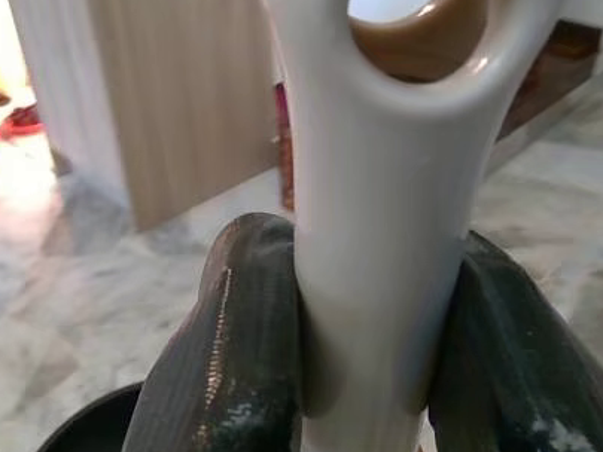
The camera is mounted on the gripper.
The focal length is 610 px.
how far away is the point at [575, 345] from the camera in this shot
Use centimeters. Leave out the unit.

6.7

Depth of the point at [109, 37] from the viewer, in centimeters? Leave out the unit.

110.8

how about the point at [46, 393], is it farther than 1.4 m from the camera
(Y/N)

N

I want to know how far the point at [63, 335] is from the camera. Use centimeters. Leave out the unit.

111.2

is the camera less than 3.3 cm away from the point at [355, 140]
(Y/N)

N

